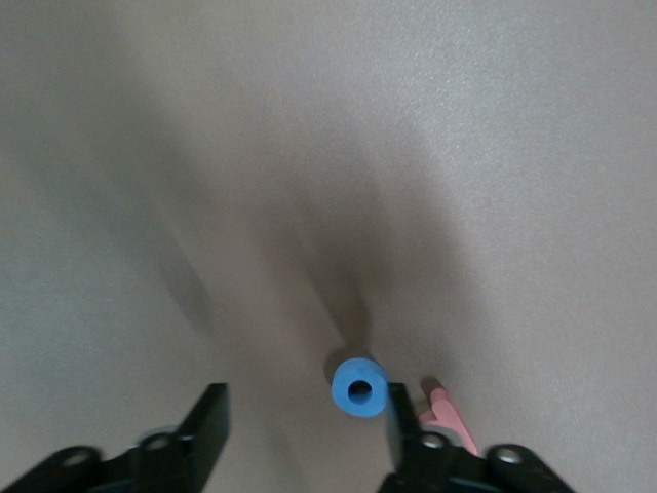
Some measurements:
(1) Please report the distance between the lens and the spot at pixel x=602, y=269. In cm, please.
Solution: Looks like 15.3 centimetres.
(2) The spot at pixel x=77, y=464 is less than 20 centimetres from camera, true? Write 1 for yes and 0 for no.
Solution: 1
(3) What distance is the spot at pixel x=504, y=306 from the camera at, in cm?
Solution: Estimated at 16.1 centimetres.
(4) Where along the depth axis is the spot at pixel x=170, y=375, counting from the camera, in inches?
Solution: The camera is 7.4 inches from the spot at pixel x=170, y=375.
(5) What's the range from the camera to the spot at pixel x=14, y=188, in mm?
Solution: About 178 millimetres from the camera.
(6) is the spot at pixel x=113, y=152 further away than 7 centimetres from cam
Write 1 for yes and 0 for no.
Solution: 1
